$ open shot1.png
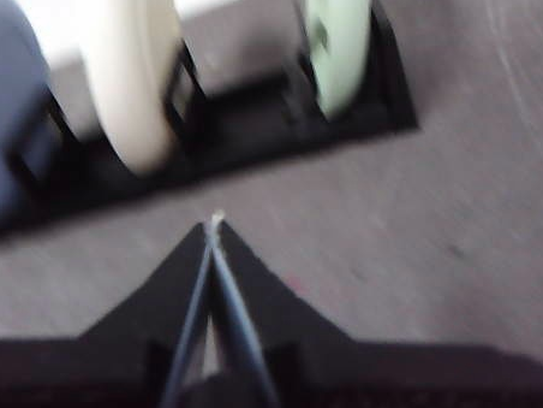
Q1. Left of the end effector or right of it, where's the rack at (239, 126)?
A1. Right.

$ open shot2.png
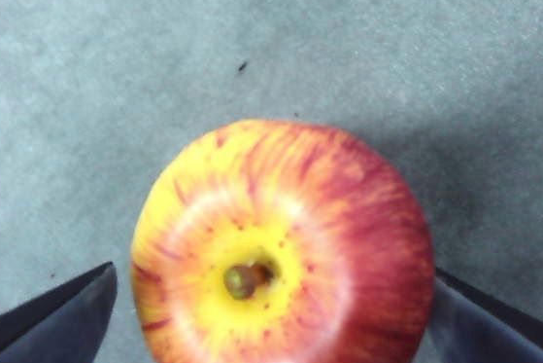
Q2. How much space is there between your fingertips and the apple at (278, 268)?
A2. 43 mm.

